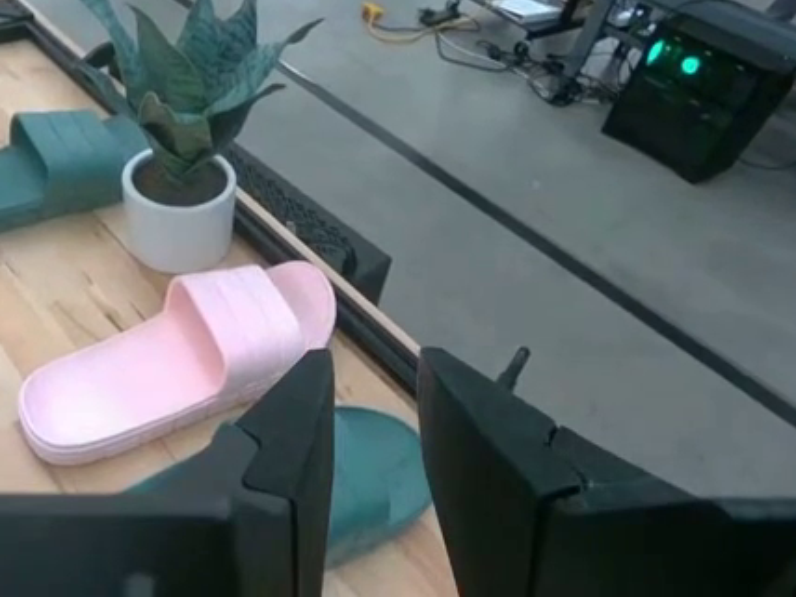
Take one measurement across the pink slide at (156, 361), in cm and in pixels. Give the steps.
Actual size ~ 24.3 cm
Edges: (20, 415), (333, 292)
Apparent size = sqrt((333 - 20)**2 + (415 - 292)**2) = 336 px
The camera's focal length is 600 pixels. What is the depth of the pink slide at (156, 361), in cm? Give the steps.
Distance = focal length * actual size / apparent size = 600 * 24.3 / 336 = 43.4 cm
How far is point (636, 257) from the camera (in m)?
1.988
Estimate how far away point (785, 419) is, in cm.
158.4
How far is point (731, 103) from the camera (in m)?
2.191
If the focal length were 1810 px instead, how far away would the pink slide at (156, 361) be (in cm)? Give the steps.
Distance = focal length * actual size / apparent size = 1810 * 24.3 / 336 = 130.9 cm
